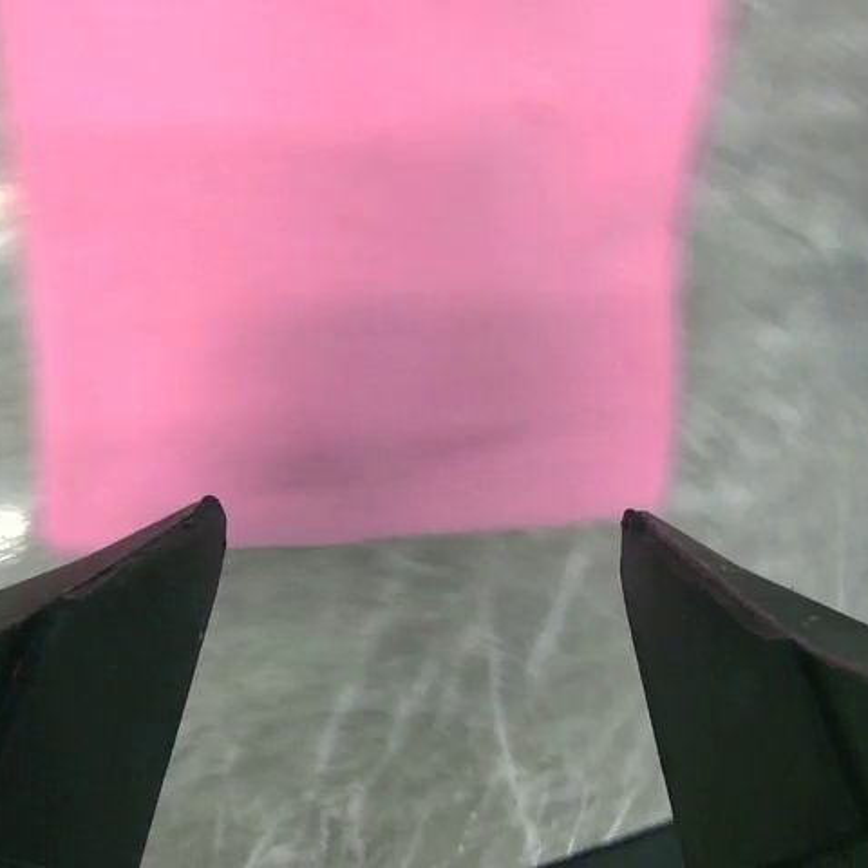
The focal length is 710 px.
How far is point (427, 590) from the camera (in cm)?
28.6
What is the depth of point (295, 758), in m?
0.28
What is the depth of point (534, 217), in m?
0.27
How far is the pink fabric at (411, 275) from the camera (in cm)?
26.6
